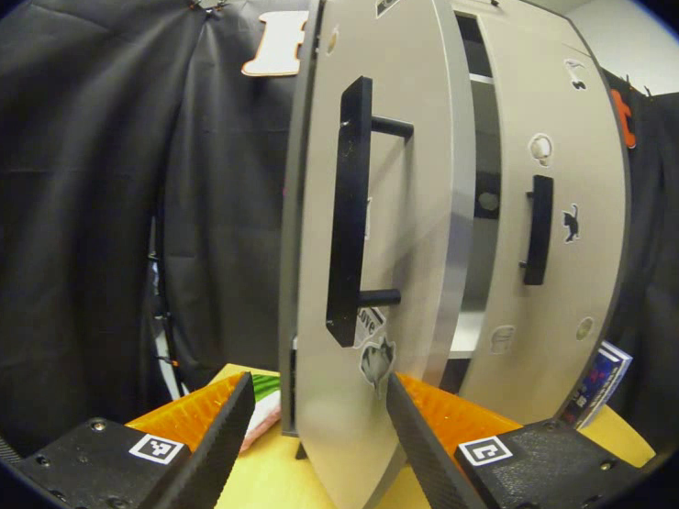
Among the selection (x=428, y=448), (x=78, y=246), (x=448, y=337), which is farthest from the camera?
(x=78, y=246)

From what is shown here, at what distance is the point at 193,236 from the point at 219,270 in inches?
5.18

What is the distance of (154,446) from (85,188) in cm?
58.7

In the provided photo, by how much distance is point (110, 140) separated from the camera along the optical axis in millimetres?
423

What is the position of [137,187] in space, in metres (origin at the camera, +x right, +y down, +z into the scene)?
(-0.451, -0.170, 0.528)

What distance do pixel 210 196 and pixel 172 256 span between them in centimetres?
20.0

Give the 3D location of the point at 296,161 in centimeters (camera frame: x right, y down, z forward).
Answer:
(-5.0, -12.6, 33.2)

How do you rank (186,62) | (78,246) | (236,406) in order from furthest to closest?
(186,62) > (78,246) > (236,406)

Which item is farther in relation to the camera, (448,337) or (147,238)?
(147,238)

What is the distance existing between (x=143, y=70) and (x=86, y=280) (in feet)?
1.809

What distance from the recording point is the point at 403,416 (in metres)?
0.103

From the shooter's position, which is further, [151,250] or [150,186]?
[151,250]

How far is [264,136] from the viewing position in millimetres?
659

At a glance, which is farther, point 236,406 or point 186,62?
point 186,62

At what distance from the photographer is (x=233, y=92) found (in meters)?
0.626

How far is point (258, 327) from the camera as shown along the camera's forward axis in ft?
2.581

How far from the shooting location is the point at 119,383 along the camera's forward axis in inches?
19.69

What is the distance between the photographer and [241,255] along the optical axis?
0.733m

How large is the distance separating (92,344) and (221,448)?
0.614 meters

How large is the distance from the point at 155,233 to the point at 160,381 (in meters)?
0.541

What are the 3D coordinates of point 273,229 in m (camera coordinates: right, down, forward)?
(-0.163, -0.070, 0.716)

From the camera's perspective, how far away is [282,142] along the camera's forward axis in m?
0.663

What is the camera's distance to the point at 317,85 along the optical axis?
30.5cm
